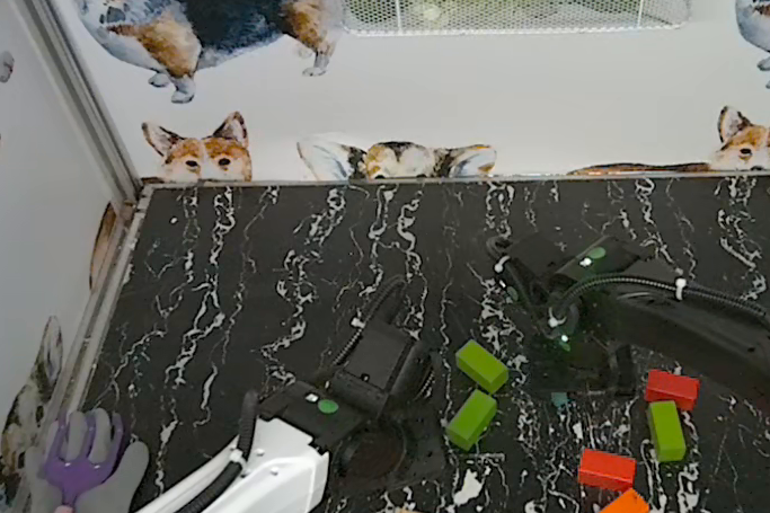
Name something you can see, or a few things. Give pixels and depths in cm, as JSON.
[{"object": "red block", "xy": [602, 470], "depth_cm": 92.6}]
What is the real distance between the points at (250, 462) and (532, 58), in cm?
73.6
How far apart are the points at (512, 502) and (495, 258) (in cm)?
30.0
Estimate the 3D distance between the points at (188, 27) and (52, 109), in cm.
21.3
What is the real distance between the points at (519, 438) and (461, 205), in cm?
38.0
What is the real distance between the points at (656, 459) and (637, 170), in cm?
48.8
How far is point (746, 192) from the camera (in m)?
1.229
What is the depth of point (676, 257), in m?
1.150
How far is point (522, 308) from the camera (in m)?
0.797
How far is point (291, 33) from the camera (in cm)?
110.6
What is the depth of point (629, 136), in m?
1.249
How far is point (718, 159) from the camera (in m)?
1.275
